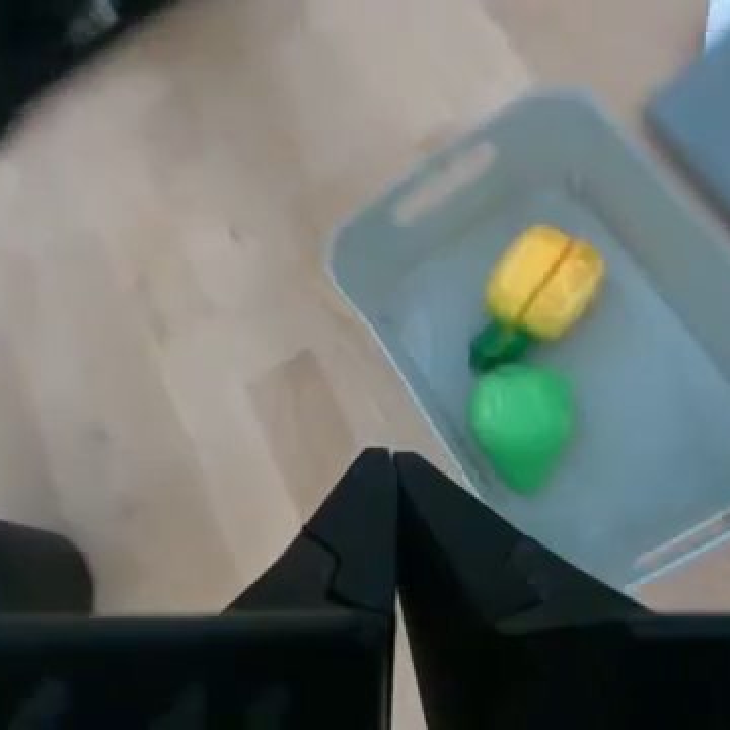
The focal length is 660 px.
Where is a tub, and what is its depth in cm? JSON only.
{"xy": [597, 386], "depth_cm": 32.2}
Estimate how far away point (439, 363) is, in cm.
35.1
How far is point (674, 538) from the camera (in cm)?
29.3
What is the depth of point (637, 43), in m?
0.35
